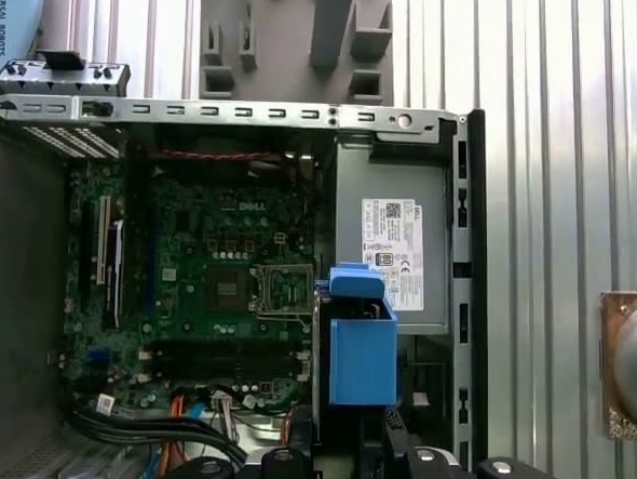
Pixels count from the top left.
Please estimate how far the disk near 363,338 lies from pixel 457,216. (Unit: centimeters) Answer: 19.1 centimetres
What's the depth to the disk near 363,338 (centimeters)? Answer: 12.5 centimetres
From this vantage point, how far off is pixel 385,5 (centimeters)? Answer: 47.2 centimetres
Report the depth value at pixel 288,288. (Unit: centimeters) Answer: 42.6 centimetres
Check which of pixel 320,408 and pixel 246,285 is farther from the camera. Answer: pixel 246,285
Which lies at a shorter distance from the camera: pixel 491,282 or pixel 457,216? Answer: pixel 457,216
